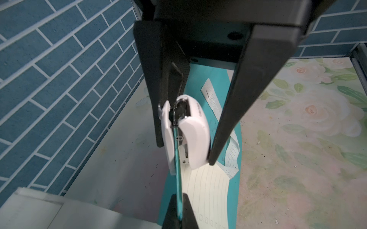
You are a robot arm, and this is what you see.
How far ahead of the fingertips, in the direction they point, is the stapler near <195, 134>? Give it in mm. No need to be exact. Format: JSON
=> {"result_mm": 13}
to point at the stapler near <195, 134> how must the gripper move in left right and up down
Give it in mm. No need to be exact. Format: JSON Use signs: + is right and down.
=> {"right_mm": 11, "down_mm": -41}
